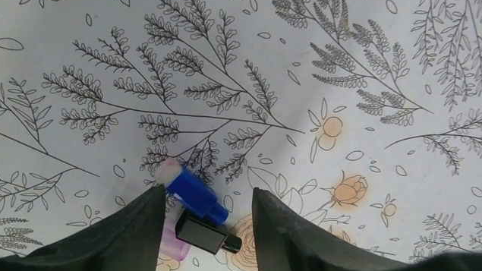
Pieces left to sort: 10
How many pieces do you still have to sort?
I still have 10 pieces to sort.
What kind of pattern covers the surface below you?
Leafy branches and flowers
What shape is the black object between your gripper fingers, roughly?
Small and blocky, with a narrower end
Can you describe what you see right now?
My dark gripper fingers are near a few small blue, black and pink objects on a pale surface printed with leafy branches and flowers.
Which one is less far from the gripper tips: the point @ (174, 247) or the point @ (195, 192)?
The point @ (195, 192)
